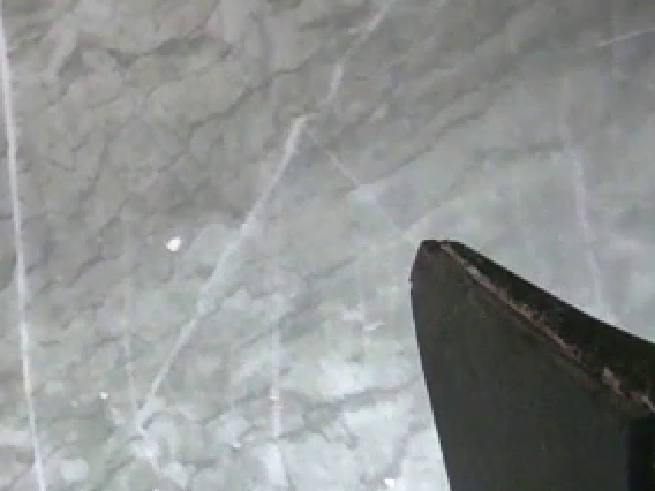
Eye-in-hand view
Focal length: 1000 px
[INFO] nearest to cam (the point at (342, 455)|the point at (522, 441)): the point at (522, 441)
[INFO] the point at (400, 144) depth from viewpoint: 22 cm
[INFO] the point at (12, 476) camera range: 28 cm
